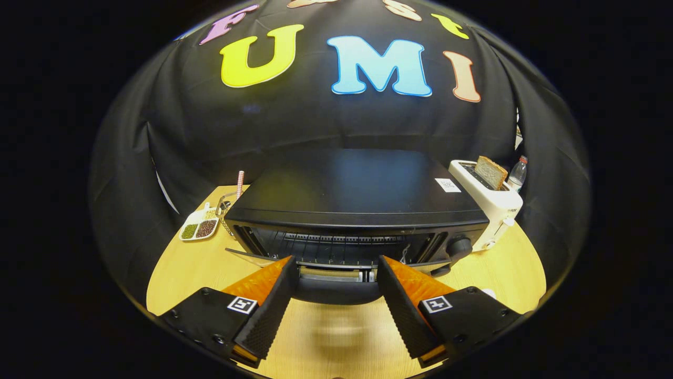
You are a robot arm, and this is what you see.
Need depth of point (377, 152) from the camera. [centimeters] No need to be exact. Write numbers in words.
Answer: Thirty-two centimetres
Need depth of point (199, 219) from the camera. [centimeters] No need to be exact. Write numbers in words.
Answer: Thirty-eight centimetres
Need depth of point (427, 183) from the camera. [centimeters] No need to be exact. Write numbers in words.
Answer: Twenty-two centimetres
